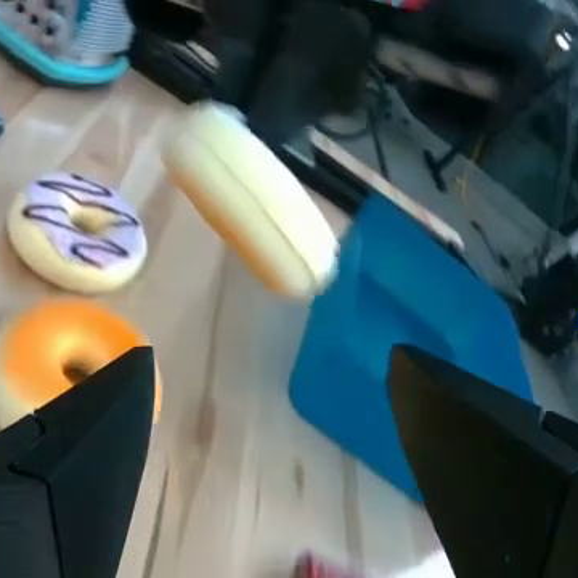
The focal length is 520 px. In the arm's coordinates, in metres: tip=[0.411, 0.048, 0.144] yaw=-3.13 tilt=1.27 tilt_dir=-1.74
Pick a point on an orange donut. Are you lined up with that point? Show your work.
Orange donut: pixel (68, 336)
Going straight down, the gripper lands: below the image
Gap right in the image ≈ -0.029 m
Gap up in the image ≈ 0.100 m
Image right, in the arm's axes = (cos(yaw), sin(yaw)) = (cos(-3.13), sin(-3.13)) = (-1.000, -0.012)
Image up, in the arm's axes = (-sin(yaw), cos(yaw)) = (0.012, -1.000)
Move = gap right × image right + gap up × image up = -0.029 × (-1.000, -0.012) + 0.100 × (0.012, -1.000) = (0.030, -0.100) m
Goal = tip + move = (0.411, 0.048) + (0.030, -0.100) = (0.441, -0.052) m
Length of the move = √(0.030² + (-0.100)²) = 0.104 m
Lined up (within 0.02 m)? 0.104 ≥ 0.02, so no
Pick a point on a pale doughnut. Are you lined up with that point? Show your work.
Pale doughnut: pixel (246, 193)
Going straight down, the gripper lands: below the image
Gap right in the image ≈ -0.004 m
Gap up in the image ≈ 0.078 m
Image right, in the arm's axes = (cos(yaw), sin(yaw)) = (cos(-3.13), sin(-3.13)) = (-1.000, -0.012)
Image up, in the arm's axes = (-sin(yaw), cos(yaw)) = (0.012, -1.000)
Move = gap right × image right + gap up × image up = -0.004 × (-1.000, -0.012) + 0.078 × (0.012, -1.000) = (0.005, -0.078) m
Goal = tip + move = (0.411, 0.048) + (0.005, -0.078) = (0.416, -0.030) m
Length of the move = √(0.005² + (-0.078)²) = 0.078 m
Lined up (within 0.02 m)? 0.078 ≥ 0.02, so no
